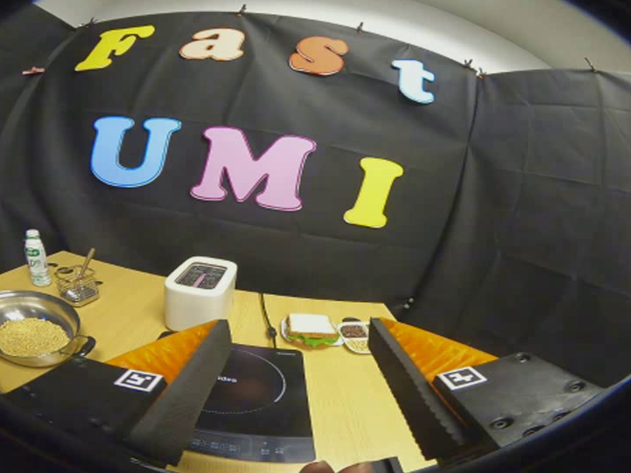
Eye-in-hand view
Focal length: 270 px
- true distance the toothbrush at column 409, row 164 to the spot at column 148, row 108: not in view
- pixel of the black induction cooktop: column 258, row 394
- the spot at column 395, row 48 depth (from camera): 70.9 cm
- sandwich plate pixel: column 311, row 328
